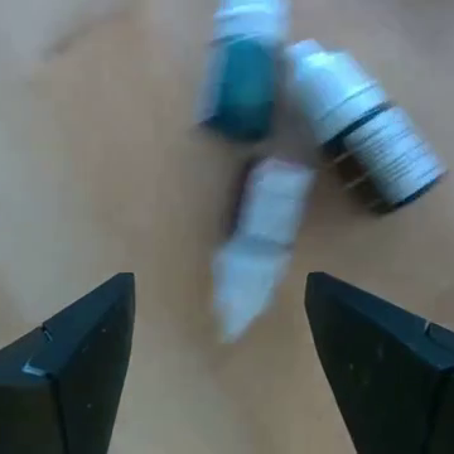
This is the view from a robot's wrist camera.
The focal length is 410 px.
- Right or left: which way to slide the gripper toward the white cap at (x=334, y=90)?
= right
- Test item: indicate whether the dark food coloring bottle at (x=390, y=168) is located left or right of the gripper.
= right
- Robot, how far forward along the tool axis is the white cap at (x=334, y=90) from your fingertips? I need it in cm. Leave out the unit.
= 1.1
